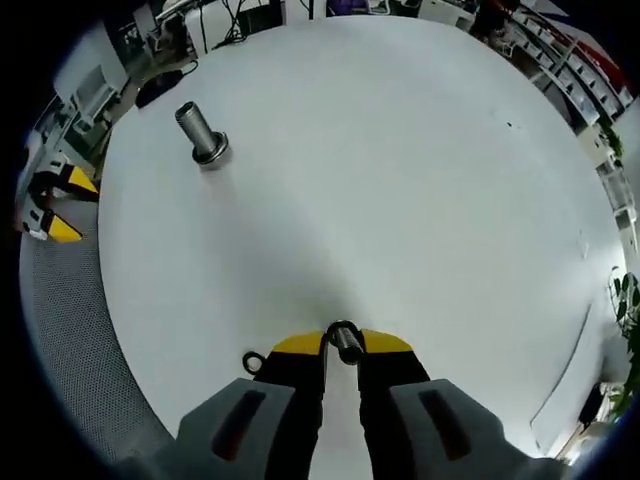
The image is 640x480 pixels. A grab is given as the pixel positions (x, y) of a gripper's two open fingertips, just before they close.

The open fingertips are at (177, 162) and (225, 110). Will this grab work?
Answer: Yes

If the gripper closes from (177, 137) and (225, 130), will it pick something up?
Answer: Yes

